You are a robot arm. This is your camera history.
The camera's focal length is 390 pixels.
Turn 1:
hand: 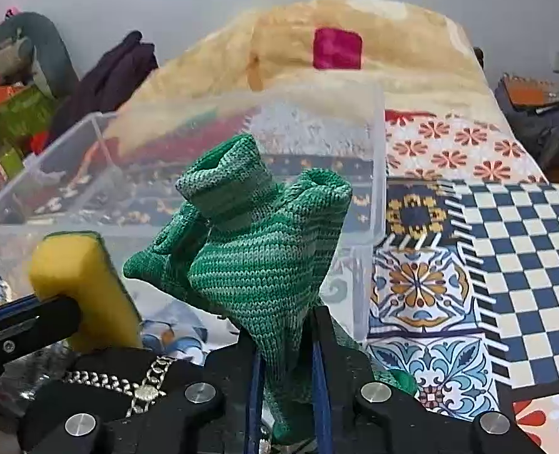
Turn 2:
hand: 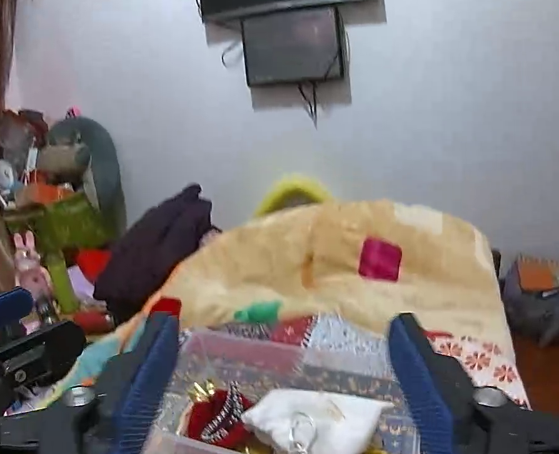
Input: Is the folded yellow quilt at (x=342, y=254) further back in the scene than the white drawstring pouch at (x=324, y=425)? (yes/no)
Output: Yes.
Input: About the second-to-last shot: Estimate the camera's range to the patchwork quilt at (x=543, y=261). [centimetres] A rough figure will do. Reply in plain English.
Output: I'd estimate 20 cm.
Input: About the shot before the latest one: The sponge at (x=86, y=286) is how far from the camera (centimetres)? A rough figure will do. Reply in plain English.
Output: About 14 cm from the camera.
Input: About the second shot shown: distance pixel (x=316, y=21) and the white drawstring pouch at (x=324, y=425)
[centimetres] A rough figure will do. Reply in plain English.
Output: Best guess: 142 cm.
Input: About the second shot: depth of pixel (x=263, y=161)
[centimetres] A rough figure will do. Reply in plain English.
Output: About 166 cm from the camera.
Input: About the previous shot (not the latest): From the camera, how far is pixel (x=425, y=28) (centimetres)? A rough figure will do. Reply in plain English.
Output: About 61 cm.
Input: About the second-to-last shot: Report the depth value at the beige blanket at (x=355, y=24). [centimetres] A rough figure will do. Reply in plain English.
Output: 61 cm from the camera.
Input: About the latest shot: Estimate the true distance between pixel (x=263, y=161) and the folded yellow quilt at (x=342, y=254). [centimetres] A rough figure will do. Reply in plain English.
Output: Approximately 95 cm.
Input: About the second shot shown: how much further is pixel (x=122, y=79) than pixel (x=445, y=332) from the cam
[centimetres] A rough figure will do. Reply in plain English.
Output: Pixel (x=122, y=79) sits 109 cm further back.
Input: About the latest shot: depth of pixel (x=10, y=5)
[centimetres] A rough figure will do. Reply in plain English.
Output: The camera is 163 cm from pixel (x=10, y=5).
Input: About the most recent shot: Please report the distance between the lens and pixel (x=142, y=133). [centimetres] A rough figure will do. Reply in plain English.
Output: Roughly 176 cm from the viewpoint.
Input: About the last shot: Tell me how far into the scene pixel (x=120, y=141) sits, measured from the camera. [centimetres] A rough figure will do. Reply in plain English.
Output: Around 180 cm.
